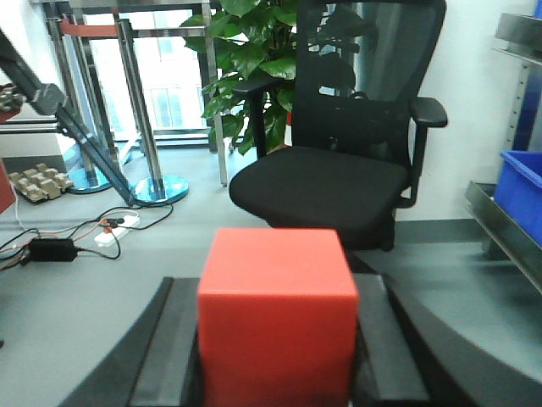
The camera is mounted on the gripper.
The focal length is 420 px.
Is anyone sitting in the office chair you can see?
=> No, it's empty.
Please compare the spot at 343,13 and the spot at 65,143 and say which is nearer to the camera.
=> The spot at 343,13.
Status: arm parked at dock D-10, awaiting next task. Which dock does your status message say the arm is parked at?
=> D-10
Is the point seen at 276,315 nearer to the camera than the spot at 231,114, or the other way round?
=> The point seen at 276,315.
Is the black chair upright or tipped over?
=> Upright
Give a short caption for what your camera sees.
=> Red block held before a black office chair
